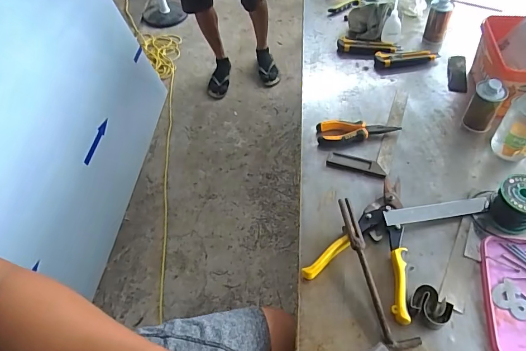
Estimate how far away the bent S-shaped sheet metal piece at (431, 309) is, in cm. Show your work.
Endpoints: (412, 295), (449, 319)
True span ~ 6.1 cm
Span in pixels = sqrt((449 - 412)**2 + (319 - 295)**2) = 44 px
Focal length ~ 370 px
Distance from the camera = focal length * true span / span in pixels = 370 * 6.1 / 44 = 51.3 cm
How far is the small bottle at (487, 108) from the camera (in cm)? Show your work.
Endpoints: (498, 79), (469, 130)
True span ~ 11.0 cm
Span in pixels = sqrt((498 - 469)**2 + (130 - 79)**2) = 59 px
Distance from the camera = focal length * true span / span in pixels = 370 * 11.0 / 59 = 69.0 cm
